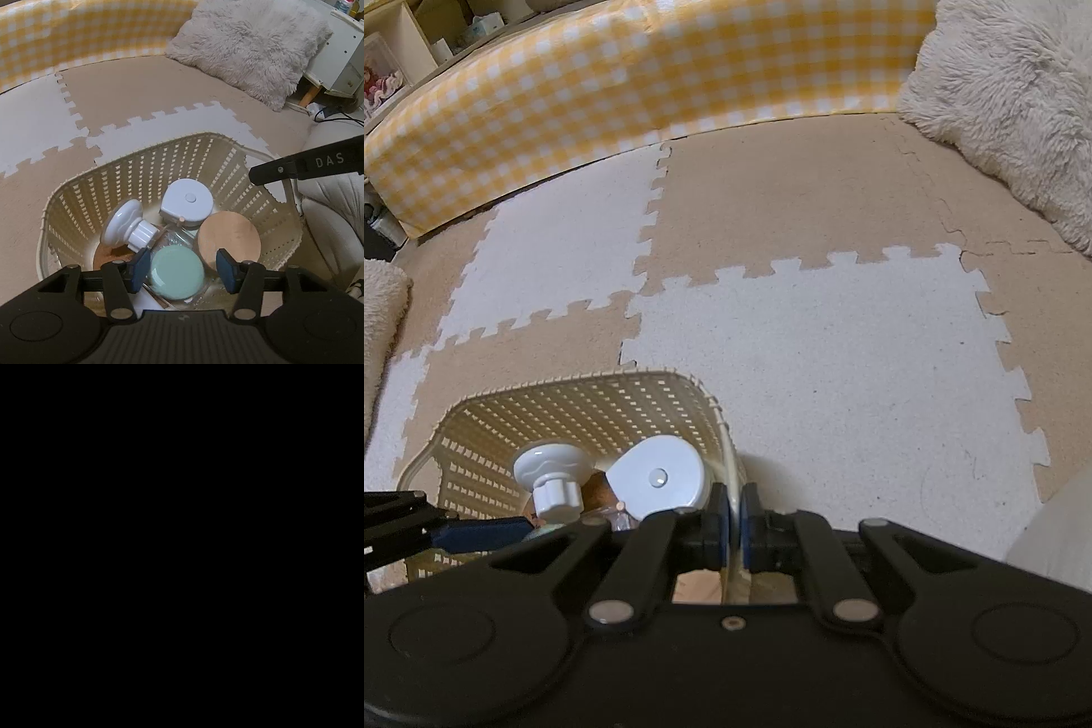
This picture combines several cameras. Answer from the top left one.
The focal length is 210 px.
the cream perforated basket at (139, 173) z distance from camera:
18.4 centimeters
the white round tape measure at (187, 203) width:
5.3 centimeters
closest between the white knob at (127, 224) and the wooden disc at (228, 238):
The white knob
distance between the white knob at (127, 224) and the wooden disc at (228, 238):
9.6 centimeters
